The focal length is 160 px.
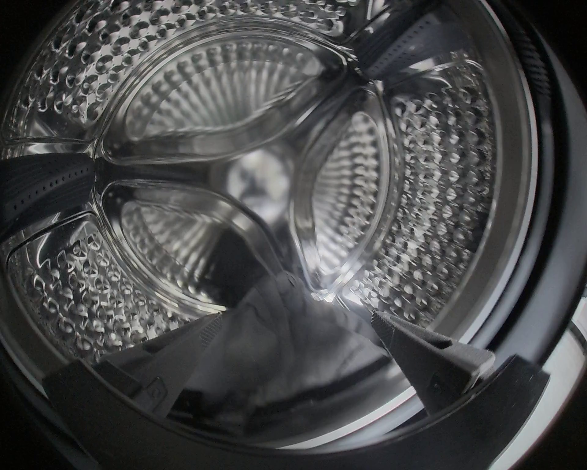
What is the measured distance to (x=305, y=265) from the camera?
0.844 feet

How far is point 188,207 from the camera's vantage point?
180 mm

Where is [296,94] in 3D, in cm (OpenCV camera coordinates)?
(0.3, -18.5, 16.6)

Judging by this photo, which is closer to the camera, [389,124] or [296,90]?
[296,90]

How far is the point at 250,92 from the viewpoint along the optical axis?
0.15m

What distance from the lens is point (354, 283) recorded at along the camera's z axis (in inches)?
11.50

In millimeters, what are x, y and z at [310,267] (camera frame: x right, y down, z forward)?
(29, 55, 265)

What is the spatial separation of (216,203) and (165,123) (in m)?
0.13

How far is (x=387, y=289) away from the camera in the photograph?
241 mm

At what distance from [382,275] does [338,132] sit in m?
0.25

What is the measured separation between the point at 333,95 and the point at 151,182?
27.8cm

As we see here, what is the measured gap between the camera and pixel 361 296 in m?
0.27

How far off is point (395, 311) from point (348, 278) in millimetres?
106

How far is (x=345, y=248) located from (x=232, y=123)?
0.893 feet

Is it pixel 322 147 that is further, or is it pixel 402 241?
pixel 402 241

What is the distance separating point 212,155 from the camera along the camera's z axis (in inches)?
6.34

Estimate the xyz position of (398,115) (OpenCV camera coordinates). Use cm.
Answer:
(17.9, -20.2, 19.8)

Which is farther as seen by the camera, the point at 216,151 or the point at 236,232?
the point at 236,232

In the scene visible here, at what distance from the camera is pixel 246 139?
16.3 centimetres

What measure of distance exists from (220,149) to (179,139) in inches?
2.22

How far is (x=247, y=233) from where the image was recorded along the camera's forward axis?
208 millimetres
